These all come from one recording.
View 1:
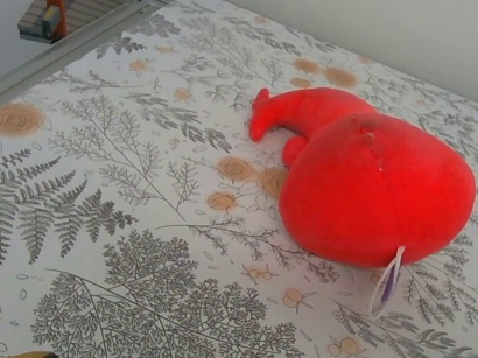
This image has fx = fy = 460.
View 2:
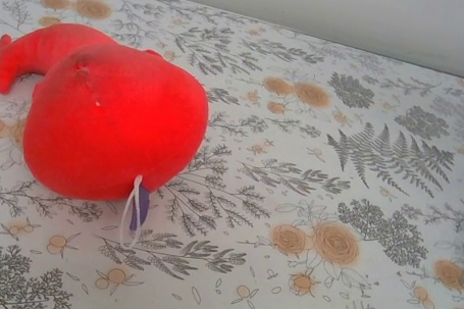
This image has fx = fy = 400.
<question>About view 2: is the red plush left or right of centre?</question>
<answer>Left</answer>
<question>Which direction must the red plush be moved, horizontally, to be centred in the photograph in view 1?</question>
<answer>Left</answer>
